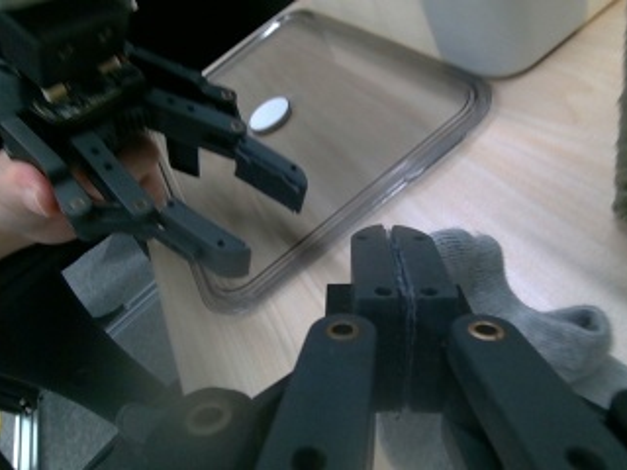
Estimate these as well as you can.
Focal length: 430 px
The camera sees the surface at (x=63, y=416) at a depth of 49.9 inches.
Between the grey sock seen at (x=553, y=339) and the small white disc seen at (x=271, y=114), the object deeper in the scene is the small white disc.
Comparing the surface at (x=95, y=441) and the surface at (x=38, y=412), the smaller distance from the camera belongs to the surface at (x=95, y=441).
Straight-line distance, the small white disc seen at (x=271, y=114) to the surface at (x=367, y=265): 10.5 inches.
